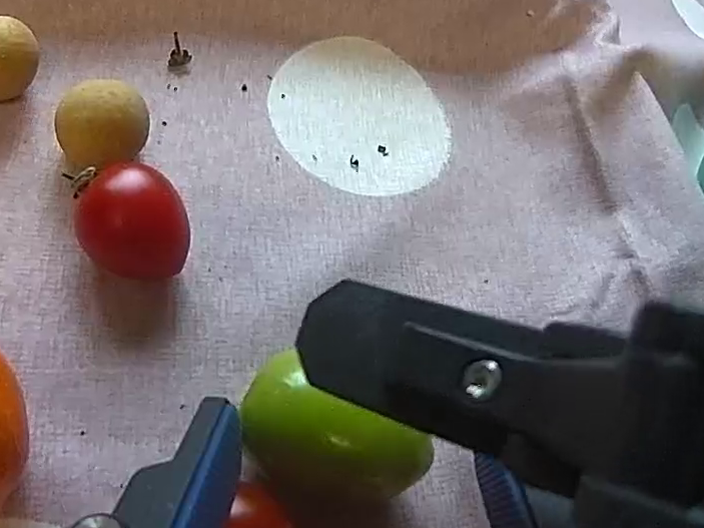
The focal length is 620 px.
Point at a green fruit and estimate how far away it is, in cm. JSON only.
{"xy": [306, 439], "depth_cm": 11.9}
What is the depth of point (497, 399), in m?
0.070
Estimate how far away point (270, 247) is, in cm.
16.9
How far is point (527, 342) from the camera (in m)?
0.079
